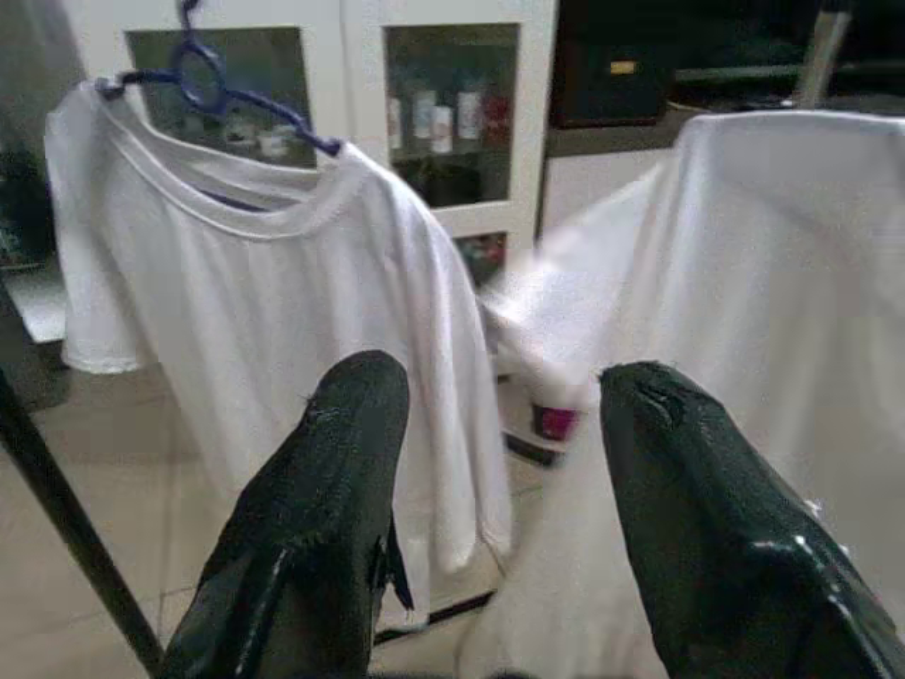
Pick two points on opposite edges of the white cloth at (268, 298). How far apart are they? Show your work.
Real size ≈ 43.5 cm
Edges: (48, 120), (508, 494)
Size in the image = √((508 − 48)² + (494 − 120)²) = 593 px
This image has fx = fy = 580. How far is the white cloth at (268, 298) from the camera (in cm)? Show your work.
Depth = focal length × real size / size in the image = 580 × 43.5 / 593 = 42.5 cm
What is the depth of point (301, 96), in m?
0.911
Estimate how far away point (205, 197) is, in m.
0.408
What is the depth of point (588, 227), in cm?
39.8
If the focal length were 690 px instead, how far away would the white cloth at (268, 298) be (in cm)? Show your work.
Depth = focal length × real size / size in the image = 690 × 43.5 / 593 = 50.6 cm
